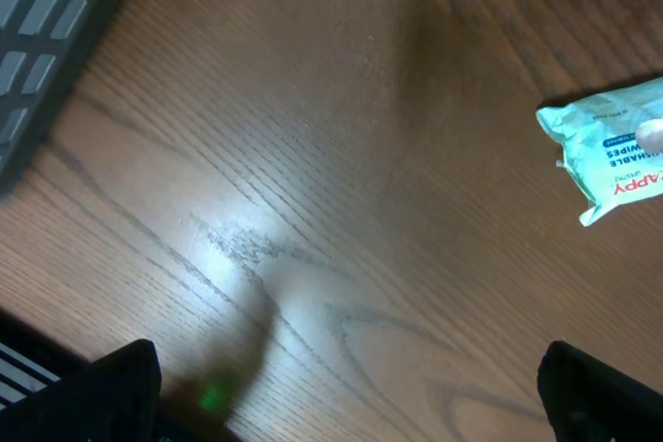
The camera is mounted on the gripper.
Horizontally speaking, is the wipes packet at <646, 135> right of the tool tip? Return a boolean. true
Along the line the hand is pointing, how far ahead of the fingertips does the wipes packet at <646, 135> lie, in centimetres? approx. 16.7 cm
